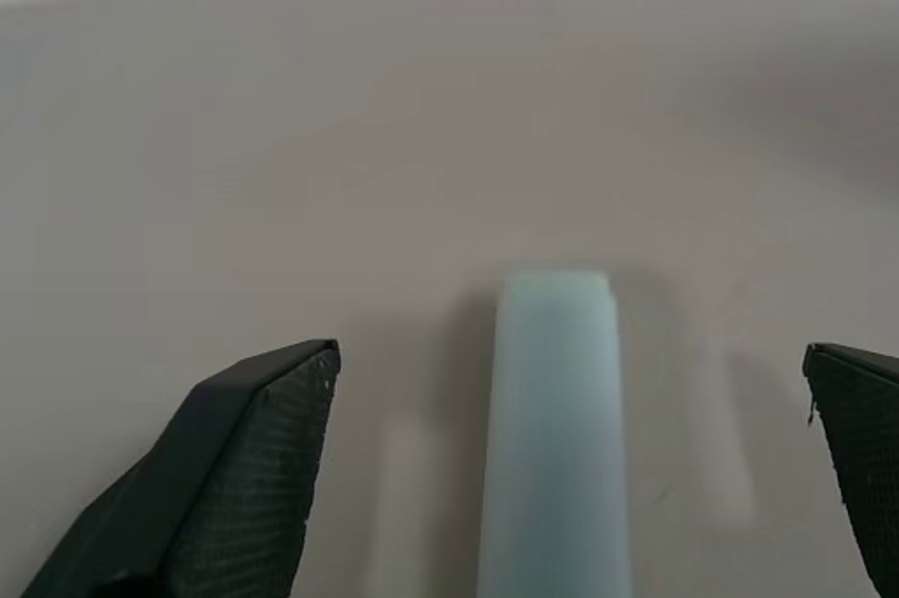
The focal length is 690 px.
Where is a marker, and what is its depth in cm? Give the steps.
Location: (553, 498)
Edge pixels: (483, 498), (627, 498)
Apparent size = 627 - 483 = 144 px
Physical size ~ 2.4 cm
Distance from the camera = focal length * physical size / apparent size = 690 * 2.4 / 144 = 11.5 cm
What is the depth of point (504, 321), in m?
0.137
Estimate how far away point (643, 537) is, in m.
0.122
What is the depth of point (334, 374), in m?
0.101
